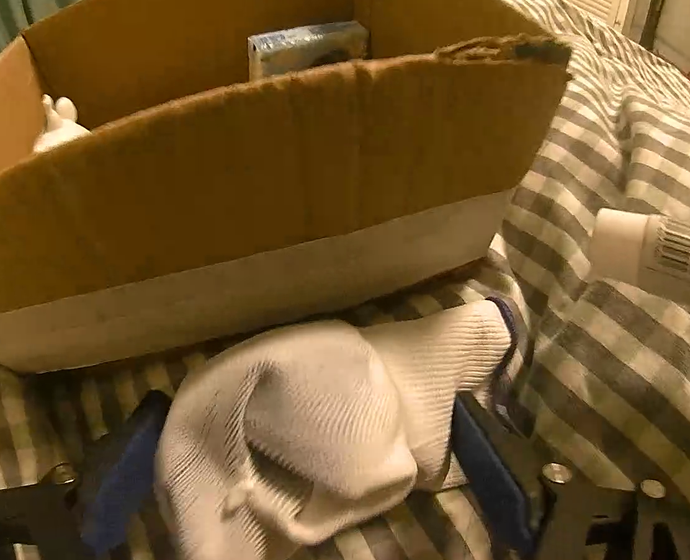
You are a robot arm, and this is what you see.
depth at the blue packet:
18.6 cm
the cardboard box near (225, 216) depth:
8.1 cm
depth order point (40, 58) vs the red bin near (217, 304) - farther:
not in the image
